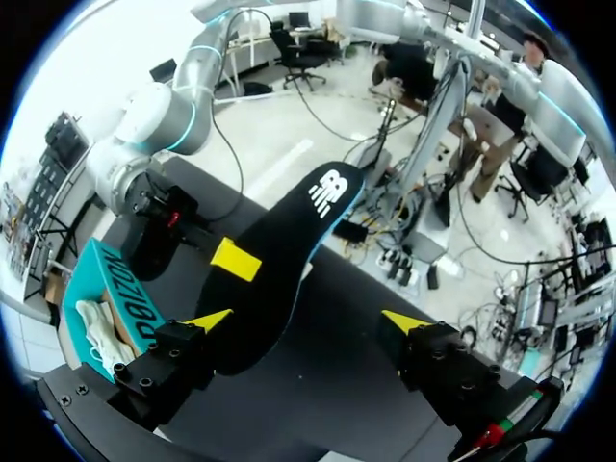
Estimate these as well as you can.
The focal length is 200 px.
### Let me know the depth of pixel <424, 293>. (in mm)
About 1130 mm

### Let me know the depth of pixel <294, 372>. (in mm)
About 347 mm

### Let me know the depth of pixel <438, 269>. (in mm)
About 1198 mm

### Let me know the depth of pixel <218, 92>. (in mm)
About 2315 mm

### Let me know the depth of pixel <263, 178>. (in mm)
About 1553 mm

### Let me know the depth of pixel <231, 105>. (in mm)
About 2123 mm

